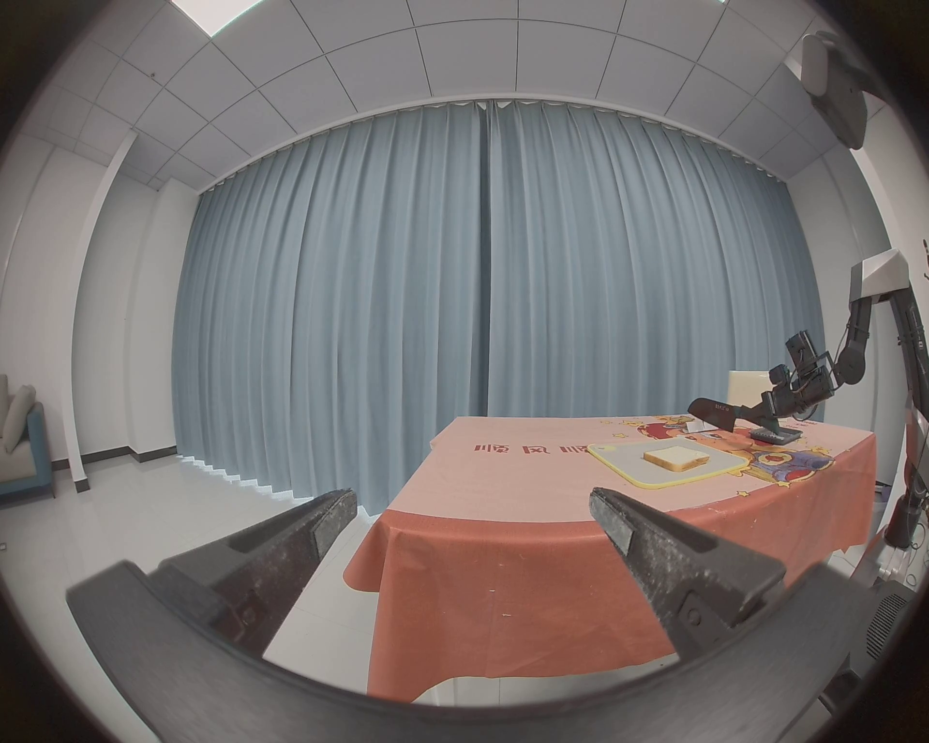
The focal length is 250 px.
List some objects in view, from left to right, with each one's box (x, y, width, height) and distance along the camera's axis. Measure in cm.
blue curtain: [172, 104, 314, 409]; 138.3 cm
bread slice: [643, 446, 66, 26]; 31.7 cm

